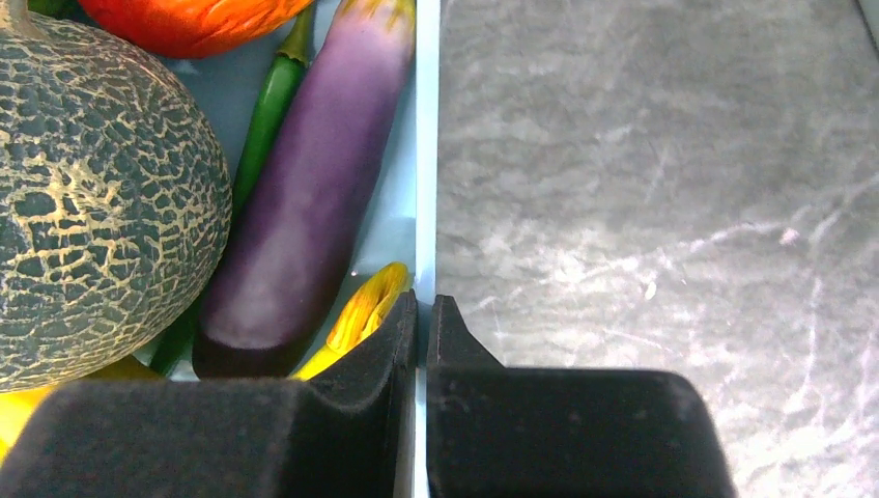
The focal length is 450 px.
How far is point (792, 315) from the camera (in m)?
0.245
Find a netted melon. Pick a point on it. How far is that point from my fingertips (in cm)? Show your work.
Where the fingertips would meet: at (430, 303), depth ≈ 14.9 cm
Netted melon: at (117, 192), depth ≈ 11.4 cm
Forward = object depth - fingertip depth = 11.4 - 14.9 = -3.5 cm
Right of the fingertips ≈ -7.9 cm
Down from the fingertips ≈ -3.3 cm
Distance = √(forward² + right² + down²) = √((-3.5)² + (-7.9)² + (-3.3)²) = 9.2 cm
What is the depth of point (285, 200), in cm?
15.7
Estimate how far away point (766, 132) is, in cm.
21.4
